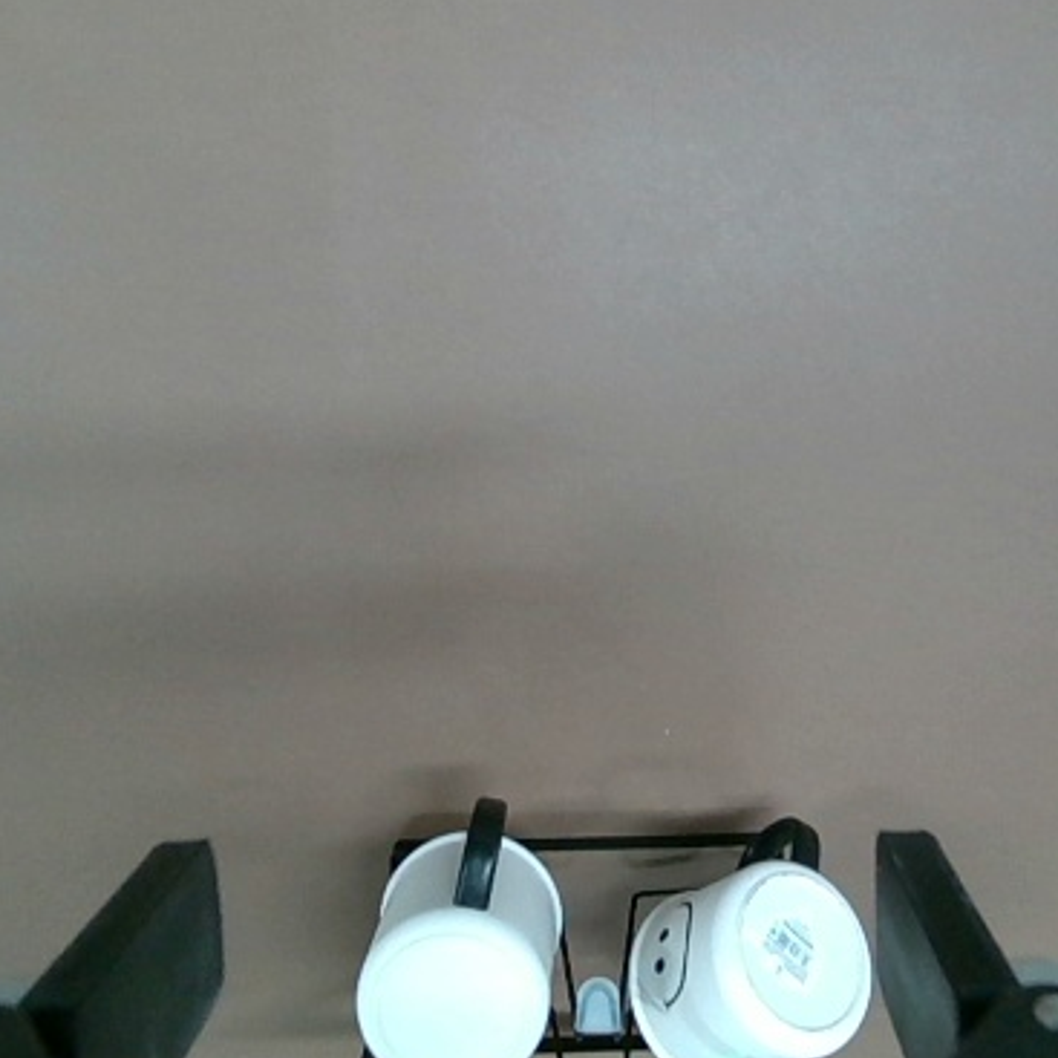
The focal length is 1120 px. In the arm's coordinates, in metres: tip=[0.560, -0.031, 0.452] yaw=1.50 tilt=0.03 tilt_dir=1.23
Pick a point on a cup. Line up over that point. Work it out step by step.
Cup: pixel (454, 998)
Going straight down, the gripper lands at: (574, 456)
Offset right in the image ≈ -0.055 m
Offset up in the image ≈ -0.219 m
Image right, in the arm's axes = (cos(yaw), sin(yaw)) = (cos(1.50), sin(1.50)) = (0.071, 0.997)
Image up, in the arm's axes = (-sin(yaw), cos(yaw)) = (-0.997, 0.071)
Move = offset right × image right + offset up × image up = -0.055 × (0.071, 0.997) + (-0.219) × (-0.997, 0.071) = (0.214, -0.070) m
Goal = tip + move = (0.560, -0.031) + (0.214, -0.070) = (0.774, -0.101) m
Length of the move = √(0.214² + (-0.070)²) = 0.225 m
Lined up before the move (within 0.02 m)? 0.225 ≥ 0.02, so no
